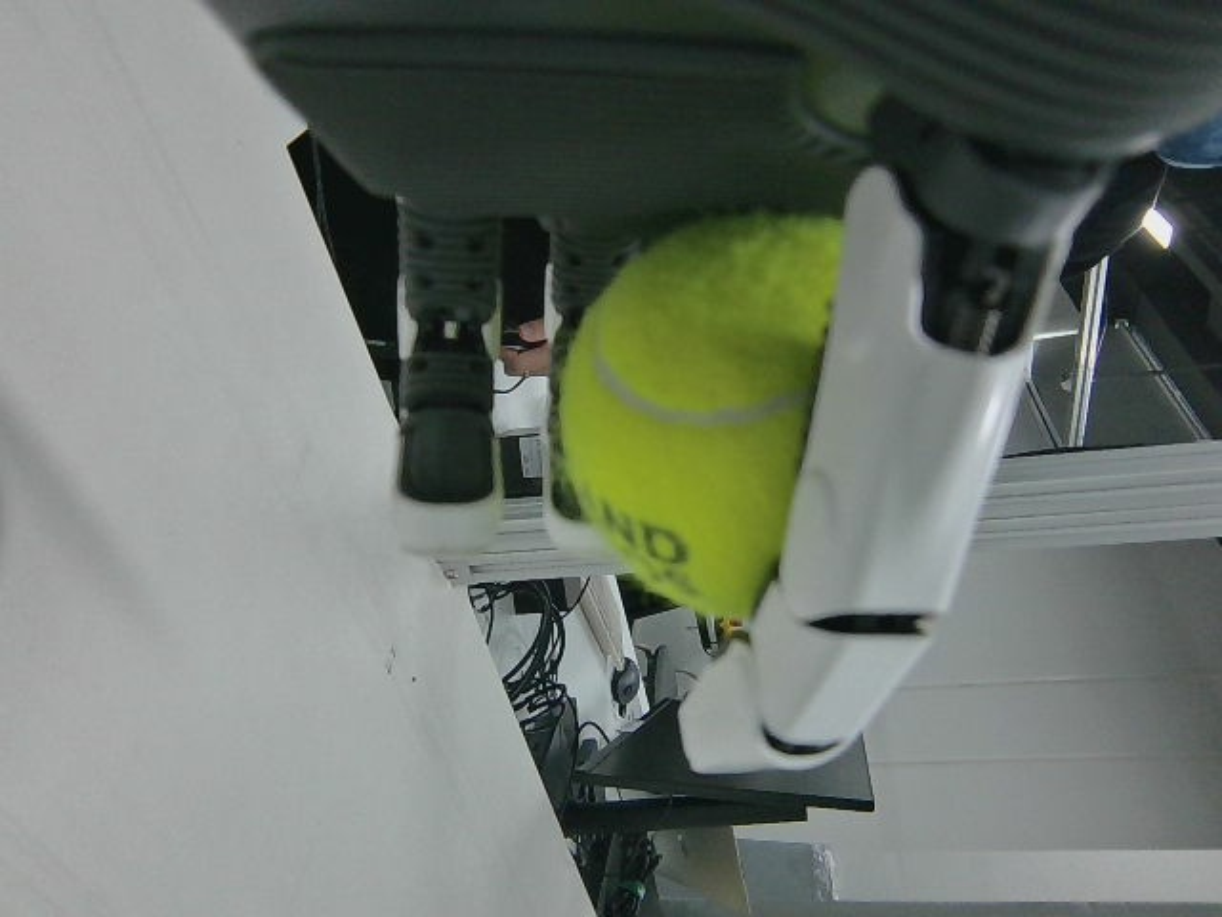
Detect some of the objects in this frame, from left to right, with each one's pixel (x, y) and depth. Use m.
black cable bundle: [533, 688], 0.998 m
black flat panel: [652, 759], 1.137 m

